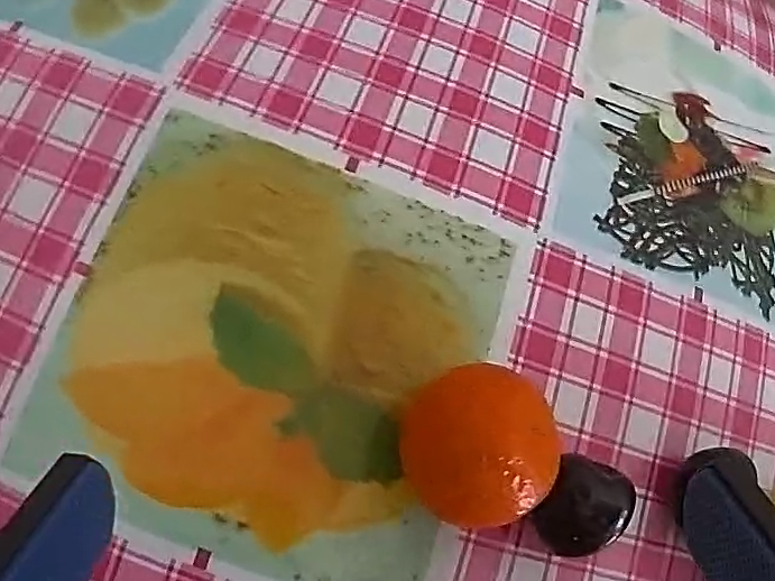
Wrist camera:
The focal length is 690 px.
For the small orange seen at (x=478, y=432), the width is 3.8 centimetres.
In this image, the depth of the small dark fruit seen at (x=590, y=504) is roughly 16.5 centimetres.
